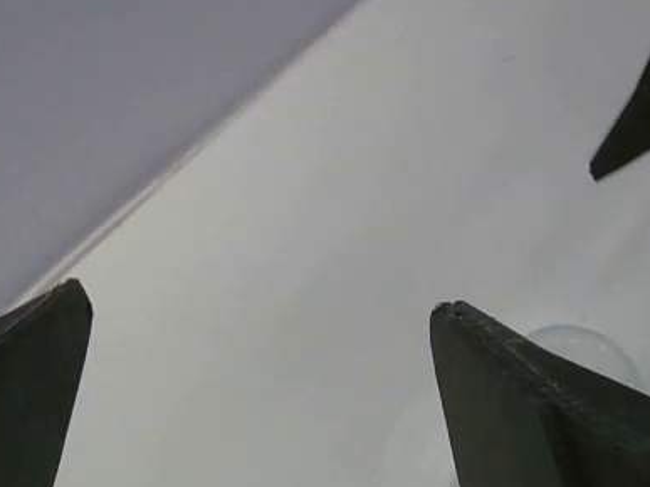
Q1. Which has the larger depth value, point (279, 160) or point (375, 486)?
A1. point (279, 160)

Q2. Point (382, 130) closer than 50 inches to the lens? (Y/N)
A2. Y

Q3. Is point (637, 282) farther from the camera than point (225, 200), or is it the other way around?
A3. point (225, 200)

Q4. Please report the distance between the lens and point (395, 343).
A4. 21.3 inches

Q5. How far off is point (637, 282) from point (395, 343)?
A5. 7.9 inches

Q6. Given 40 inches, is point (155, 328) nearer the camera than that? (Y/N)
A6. Y

